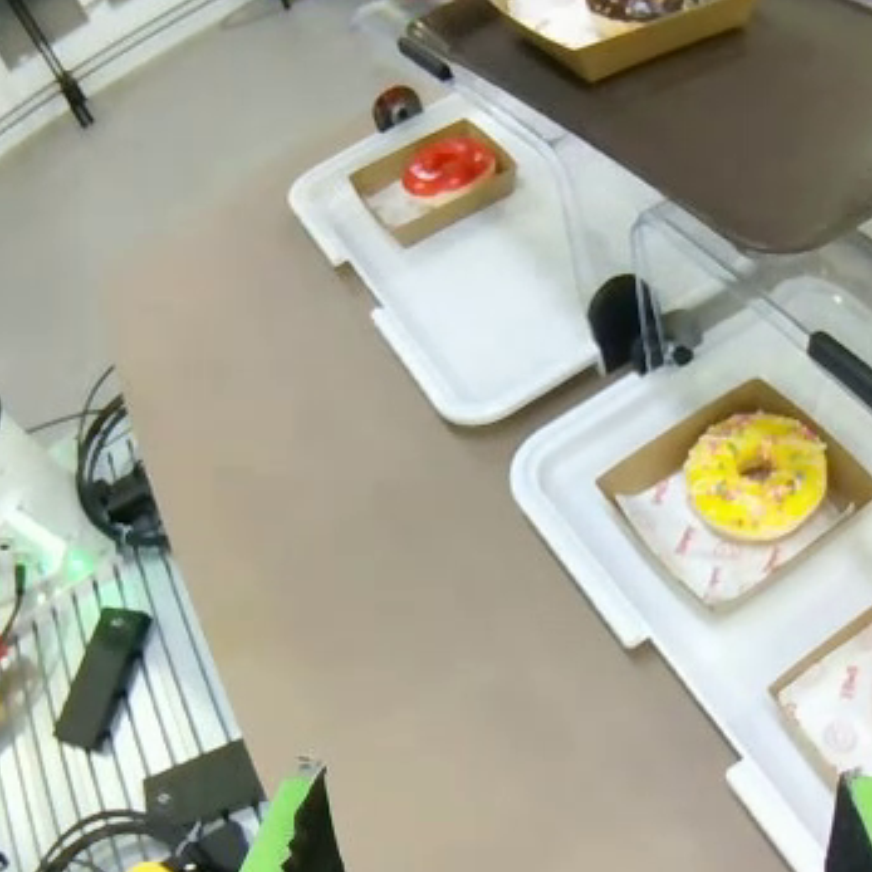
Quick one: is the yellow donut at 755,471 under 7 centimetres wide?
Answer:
No
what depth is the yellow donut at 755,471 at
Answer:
58.4 centimetres
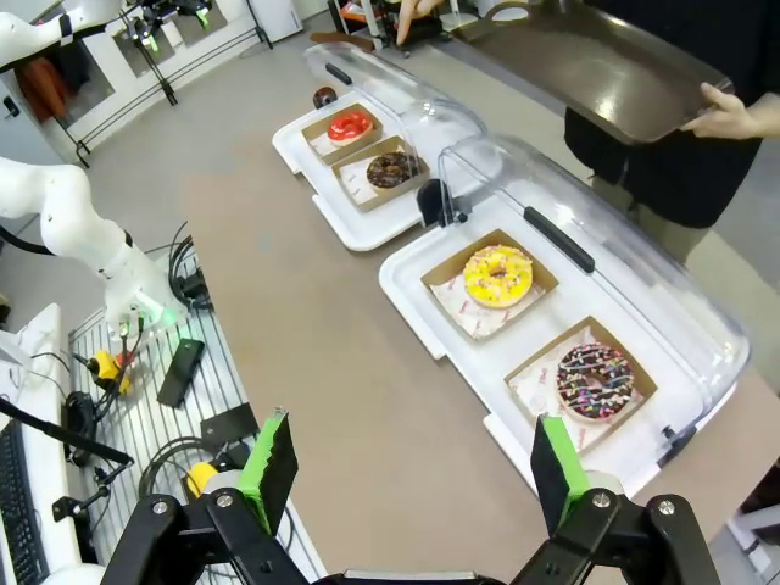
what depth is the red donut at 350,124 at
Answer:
84.9 centimetres
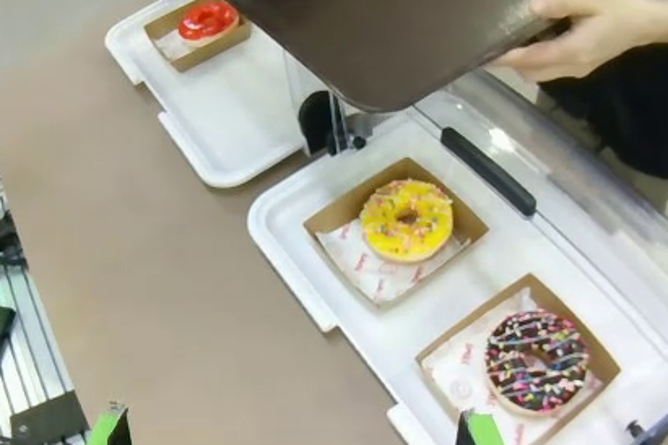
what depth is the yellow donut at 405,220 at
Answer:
58.3 centimetres
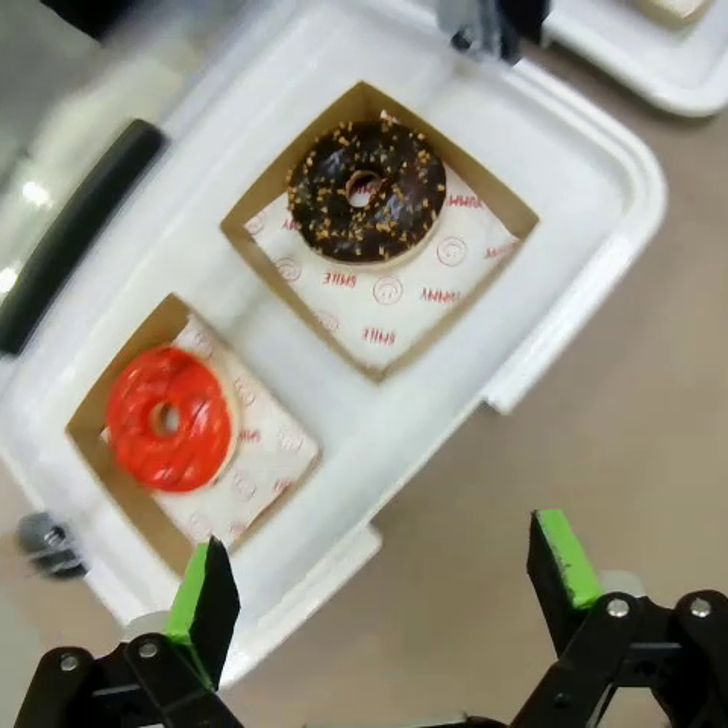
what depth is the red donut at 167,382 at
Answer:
32.7 centimetres
